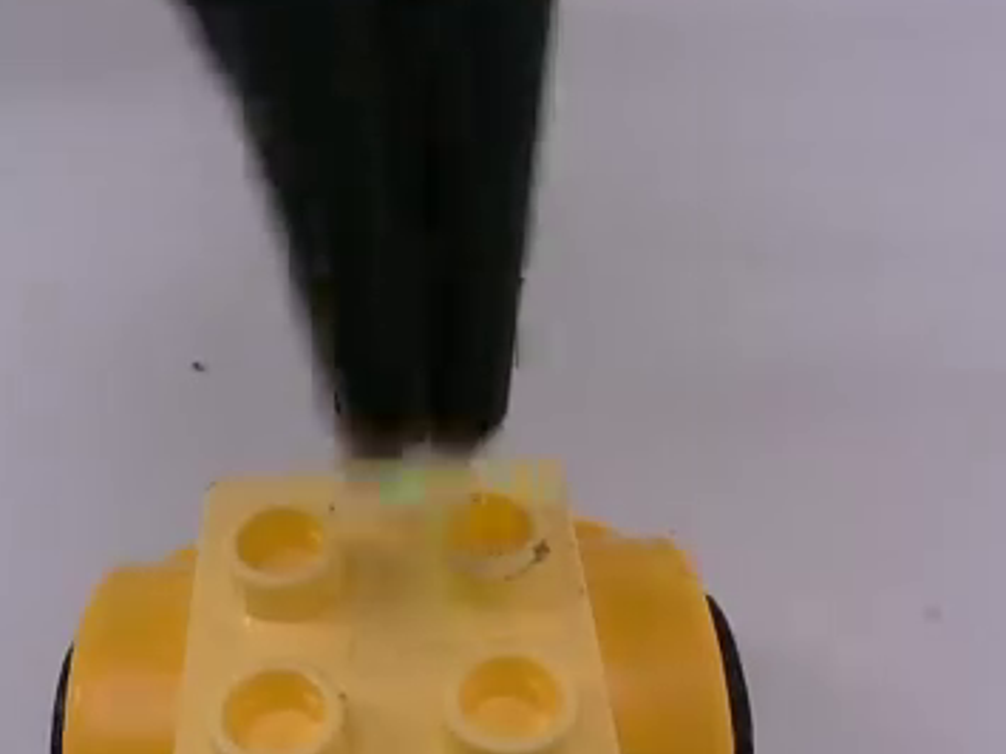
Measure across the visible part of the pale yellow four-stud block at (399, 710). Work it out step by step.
True size ≈ 3.1 cm
Opposite edges: (176, 726), (609, 696)
Size in the image = √((609 − 176)² + (726 − 696)²) = 434 px
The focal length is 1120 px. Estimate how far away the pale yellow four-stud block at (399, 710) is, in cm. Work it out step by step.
Distance from the camera = focal length × true size / size in the image = 1120 × 3.1 / 434 = 8.0 cm
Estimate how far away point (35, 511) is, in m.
0.153
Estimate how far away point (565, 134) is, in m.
0.223
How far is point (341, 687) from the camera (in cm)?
8.1
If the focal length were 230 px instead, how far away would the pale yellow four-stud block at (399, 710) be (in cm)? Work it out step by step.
Distance from the camera = focal length × true size / size in the image = 230 × 3.1 / 434 = 1.6 cm
